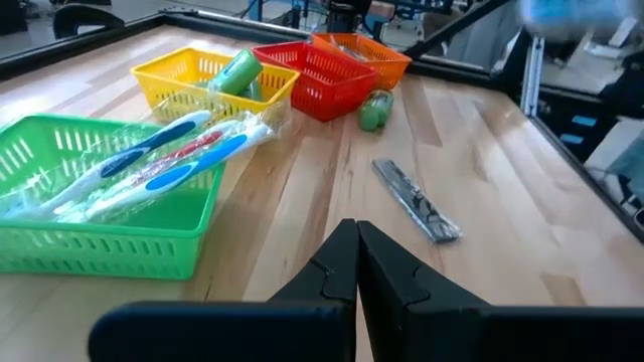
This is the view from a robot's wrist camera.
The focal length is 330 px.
camera-to-pixel (169, 30) distance ... 671 mm.
the flat grey packet at pixel (416, 199) ↔ pixel (331, 119) distance ... 179 mm.
the flat grey packet at pixel (416, 199) distance to camera ... 324 mm.
lens-to-pixel (331, 119) distance ... 444 mm.
